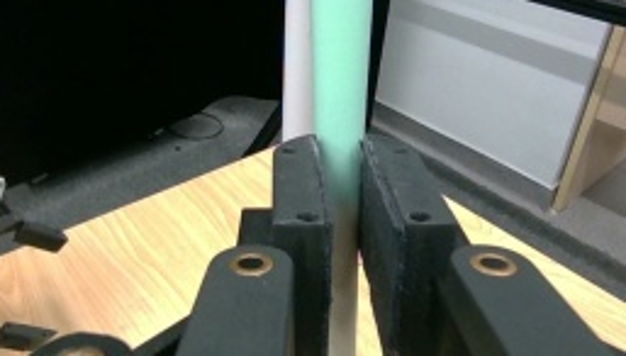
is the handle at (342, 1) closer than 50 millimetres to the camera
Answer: No
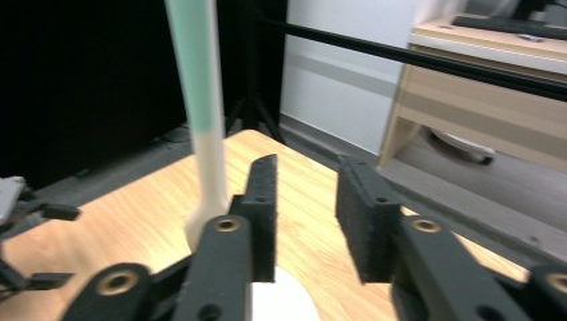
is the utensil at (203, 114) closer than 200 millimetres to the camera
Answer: Yes
